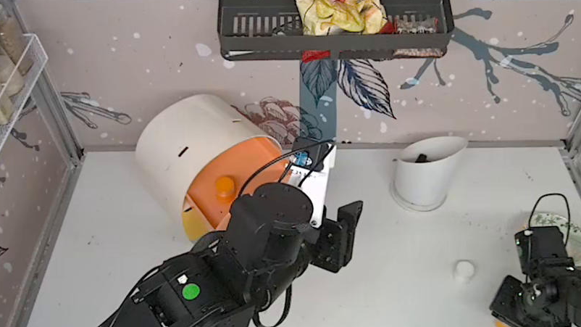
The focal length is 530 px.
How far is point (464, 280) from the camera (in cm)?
99.3
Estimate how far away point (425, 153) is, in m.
1.10
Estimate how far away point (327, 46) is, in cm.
89.7
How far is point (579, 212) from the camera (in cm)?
111.3
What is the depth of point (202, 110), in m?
0.96
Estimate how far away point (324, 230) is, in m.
0.57
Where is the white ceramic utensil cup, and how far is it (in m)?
(422, 170), 1.054 m
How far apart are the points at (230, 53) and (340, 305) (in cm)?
49.5
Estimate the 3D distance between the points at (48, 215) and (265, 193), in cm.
86.5
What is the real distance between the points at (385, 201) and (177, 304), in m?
0.75
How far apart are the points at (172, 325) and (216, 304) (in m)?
0.04
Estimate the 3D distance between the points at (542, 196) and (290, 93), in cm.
59.9
